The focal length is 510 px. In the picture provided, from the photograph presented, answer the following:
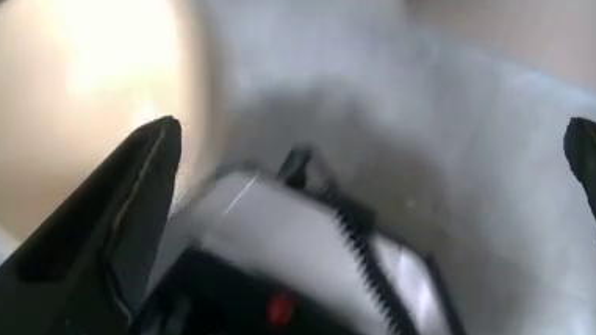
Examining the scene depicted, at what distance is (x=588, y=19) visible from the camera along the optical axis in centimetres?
57.3

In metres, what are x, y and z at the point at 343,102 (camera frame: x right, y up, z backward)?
(0.074, 0.105, -0.808)

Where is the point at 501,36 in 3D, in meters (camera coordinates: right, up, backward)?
(0.256, 0.164, -0.612)

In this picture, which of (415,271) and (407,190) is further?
(407,190)

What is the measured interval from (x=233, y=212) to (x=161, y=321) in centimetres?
17.3

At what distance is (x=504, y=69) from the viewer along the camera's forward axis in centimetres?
74.0

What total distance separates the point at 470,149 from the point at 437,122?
0.210 ft

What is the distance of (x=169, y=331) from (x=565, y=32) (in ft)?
1.995

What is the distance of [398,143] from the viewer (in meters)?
0.782

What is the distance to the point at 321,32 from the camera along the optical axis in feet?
2.685

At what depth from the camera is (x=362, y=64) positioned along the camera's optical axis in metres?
0.801

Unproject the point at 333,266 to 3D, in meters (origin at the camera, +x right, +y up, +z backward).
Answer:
(0.040, -0.105, -0.547)

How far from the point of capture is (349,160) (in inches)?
31.61

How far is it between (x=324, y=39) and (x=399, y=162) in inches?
9.14

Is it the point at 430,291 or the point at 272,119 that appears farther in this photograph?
the point at 272,119

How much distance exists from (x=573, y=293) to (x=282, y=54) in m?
0.571

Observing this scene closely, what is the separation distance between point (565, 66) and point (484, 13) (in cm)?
12.0

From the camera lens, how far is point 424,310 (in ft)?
1.699

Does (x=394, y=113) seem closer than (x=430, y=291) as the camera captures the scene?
No

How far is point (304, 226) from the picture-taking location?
1.828 ft

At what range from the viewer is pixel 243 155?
85.5 cm
